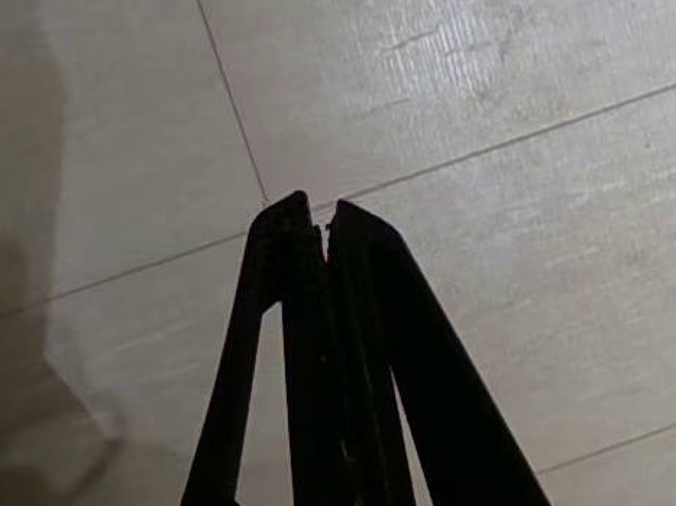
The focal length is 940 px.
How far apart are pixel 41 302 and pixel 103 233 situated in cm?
5.5

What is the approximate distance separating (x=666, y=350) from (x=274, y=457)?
9.59 inches

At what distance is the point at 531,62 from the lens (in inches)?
21.36

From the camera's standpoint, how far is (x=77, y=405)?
535mm

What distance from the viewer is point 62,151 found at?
515mm

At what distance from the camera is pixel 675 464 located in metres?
0.587

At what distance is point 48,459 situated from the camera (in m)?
0.537

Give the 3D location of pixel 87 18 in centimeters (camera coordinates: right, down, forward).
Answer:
(-14.1, -13.1, 50.7)

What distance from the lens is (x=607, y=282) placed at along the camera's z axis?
1.858ft

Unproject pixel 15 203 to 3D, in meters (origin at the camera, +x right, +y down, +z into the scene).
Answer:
(-0.186, -0.029, 0.516)

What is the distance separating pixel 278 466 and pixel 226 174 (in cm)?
17.8

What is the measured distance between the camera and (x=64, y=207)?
0.520 meters

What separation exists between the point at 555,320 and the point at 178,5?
0.285 m

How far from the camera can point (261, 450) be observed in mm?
553

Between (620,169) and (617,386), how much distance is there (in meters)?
0.130

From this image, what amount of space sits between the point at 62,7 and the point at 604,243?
33.9cm

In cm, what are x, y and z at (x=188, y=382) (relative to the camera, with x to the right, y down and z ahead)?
(-9.1, 7.6, 54.4)

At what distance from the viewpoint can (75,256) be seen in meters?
0.524
